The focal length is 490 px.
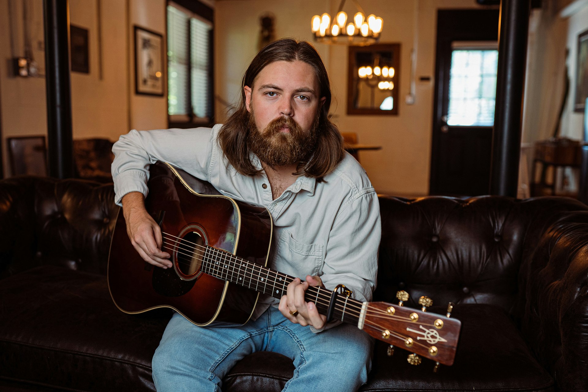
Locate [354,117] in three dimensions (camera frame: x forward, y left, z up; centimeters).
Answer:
(752, -93, 121)

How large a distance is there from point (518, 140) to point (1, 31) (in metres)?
3.56

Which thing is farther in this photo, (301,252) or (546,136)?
(546,136)

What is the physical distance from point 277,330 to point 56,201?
1.29 meters

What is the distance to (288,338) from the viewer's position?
58.1 inches

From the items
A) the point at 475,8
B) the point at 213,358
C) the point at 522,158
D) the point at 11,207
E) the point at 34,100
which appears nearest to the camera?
the point at 213,358

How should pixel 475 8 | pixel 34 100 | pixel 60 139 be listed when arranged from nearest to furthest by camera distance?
1. pixel 60 139
2. pixel 34 100
3. pixel 475 8

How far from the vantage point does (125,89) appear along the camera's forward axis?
17.0ft

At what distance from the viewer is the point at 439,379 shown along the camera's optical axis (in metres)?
1.33

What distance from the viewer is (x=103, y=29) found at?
471 cm

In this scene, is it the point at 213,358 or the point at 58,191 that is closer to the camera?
the point at 213,358

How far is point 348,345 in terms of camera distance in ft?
4.26

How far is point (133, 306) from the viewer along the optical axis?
1.60m

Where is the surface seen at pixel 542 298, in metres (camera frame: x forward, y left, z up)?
(1.48, -0.75, -0.31)

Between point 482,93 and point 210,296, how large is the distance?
6719mm

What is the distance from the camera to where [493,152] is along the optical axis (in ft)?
7.58

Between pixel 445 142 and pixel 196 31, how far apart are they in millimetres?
3972

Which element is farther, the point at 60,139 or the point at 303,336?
the point at 60,139

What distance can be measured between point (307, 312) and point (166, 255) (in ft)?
1.76

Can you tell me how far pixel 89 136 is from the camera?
461cm

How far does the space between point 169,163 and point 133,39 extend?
13.2ft

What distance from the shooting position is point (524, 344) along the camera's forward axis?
59.9 inches

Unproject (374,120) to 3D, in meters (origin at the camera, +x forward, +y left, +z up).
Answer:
(7.47, -1.22, 1.15)
